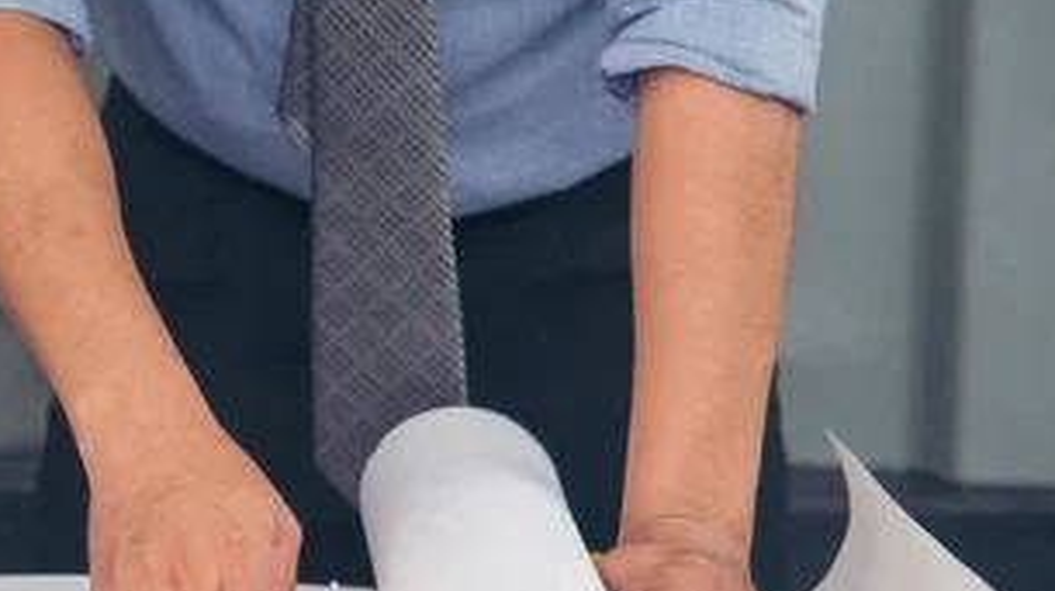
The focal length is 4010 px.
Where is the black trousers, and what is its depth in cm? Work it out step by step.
Position in the image: (268, 368)
Opposite edges: (150, 292), (773, 409)
Span in pixels = sqrt((773 - 150)**2 + (409 - 292)**2) = 634 px
Actual span ~ 34.6 cm
Depth = focal length * actual span / span in pixels = 4010 * 34.6 / 634 = 218.8 cm
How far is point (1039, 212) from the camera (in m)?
2.71
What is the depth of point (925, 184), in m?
2.74
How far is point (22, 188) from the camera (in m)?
1.88
